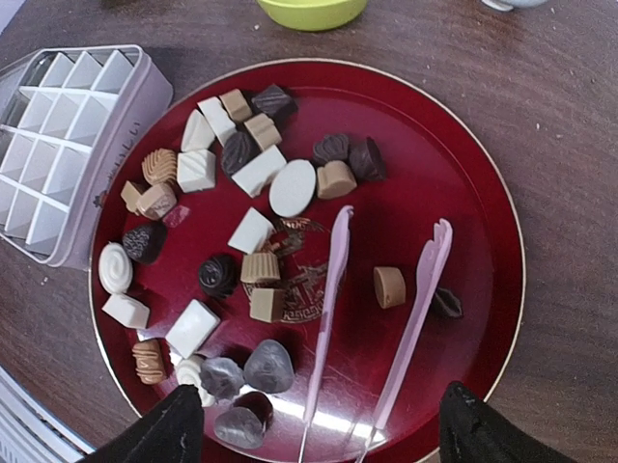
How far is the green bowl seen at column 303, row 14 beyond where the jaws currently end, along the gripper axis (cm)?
Still 19.8 centimeters.
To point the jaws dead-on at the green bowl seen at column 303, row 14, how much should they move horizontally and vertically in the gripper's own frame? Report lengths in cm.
You'd move 1.0 centimeters left and 15.1 centimeters up.
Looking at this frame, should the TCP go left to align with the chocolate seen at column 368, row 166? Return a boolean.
False
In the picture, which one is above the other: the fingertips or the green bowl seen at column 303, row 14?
In the picture, the green bowl seen at column 303, row 14 is above the fingertips.
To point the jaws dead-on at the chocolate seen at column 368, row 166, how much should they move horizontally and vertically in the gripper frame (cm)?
It's 3.2 centimeters right and 4.3 centimeters up.
